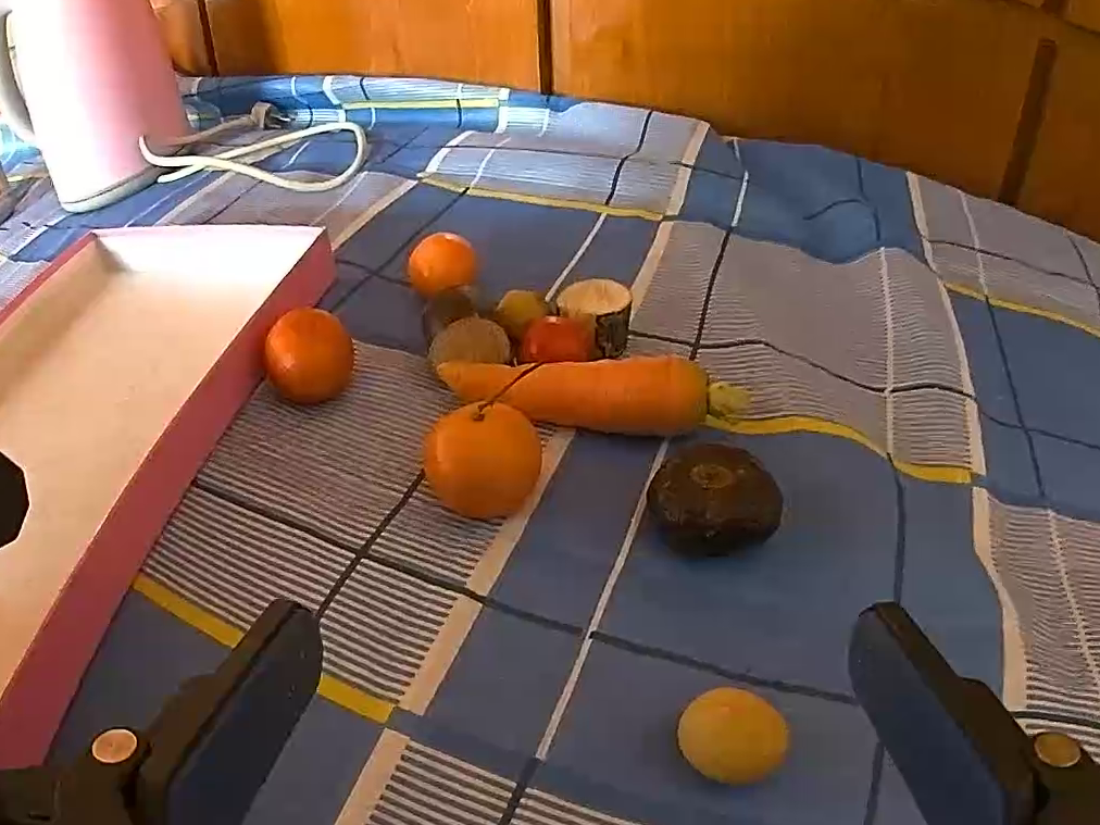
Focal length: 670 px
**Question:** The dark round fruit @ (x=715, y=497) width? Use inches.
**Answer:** About 1.7 inches, judging by the image.

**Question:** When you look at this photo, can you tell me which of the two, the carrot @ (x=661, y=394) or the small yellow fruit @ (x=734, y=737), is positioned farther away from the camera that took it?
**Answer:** It's the carrot.

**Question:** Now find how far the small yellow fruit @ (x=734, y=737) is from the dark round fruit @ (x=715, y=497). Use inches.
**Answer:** I'd say 3.2 inches.

